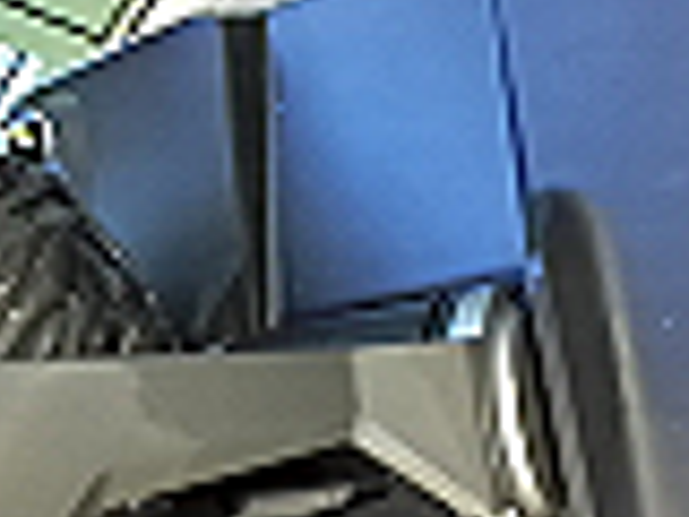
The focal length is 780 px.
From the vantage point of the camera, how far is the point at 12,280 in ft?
1.136

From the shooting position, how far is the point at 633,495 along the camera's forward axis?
0.359 metres

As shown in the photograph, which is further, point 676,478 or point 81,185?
point 81,185

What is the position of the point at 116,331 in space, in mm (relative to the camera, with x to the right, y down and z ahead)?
(-106, 35, 377)

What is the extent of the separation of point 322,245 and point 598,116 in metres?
0.208

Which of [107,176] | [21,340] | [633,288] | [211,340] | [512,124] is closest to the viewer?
[21,340]

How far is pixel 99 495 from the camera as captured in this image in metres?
0.168

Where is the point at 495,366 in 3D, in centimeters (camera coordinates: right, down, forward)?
(6.7, 4.8, 33.6)

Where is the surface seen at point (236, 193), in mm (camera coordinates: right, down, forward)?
(-71, -43, 540)

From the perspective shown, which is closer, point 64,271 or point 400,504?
point 400,504

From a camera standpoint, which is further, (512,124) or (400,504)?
(512,124)

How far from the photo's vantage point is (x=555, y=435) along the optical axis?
350 mm

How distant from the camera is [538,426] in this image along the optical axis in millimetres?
347

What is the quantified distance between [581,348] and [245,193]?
261 millimetres

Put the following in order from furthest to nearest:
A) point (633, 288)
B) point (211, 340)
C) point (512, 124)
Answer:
point (211, 340) > point (512, 124) > point (633, 288)

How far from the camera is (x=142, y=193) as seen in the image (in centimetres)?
57.2

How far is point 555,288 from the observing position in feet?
1.284

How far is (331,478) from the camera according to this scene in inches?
11.48

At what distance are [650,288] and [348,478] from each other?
186 millimetres

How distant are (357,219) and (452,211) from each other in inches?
2.75

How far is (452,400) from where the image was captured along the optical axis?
0.307 meters

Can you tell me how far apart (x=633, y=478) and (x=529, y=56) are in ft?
0.753
